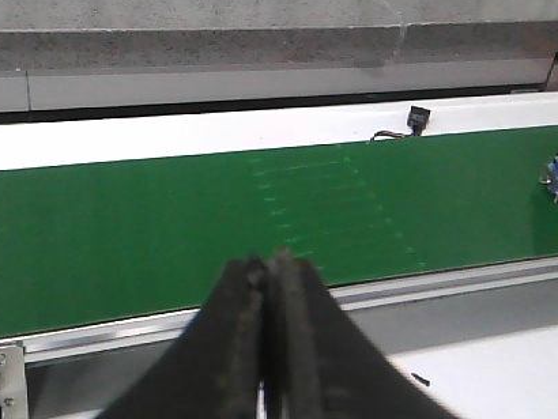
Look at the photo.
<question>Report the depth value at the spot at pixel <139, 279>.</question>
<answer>395 mm</answer>
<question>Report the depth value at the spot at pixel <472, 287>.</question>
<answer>446 mm</answer>
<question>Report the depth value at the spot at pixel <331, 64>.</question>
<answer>696 mm</answer>
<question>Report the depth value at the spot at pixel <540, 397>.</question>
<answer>462 mm</answer>
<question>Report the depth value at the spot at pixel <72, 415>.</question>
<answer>404 mm</answer>
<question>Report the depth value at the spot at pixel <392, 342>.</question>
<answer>480 mm</answer>
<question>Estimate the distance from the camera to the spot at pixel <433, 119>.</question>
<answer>720 mm</answer>
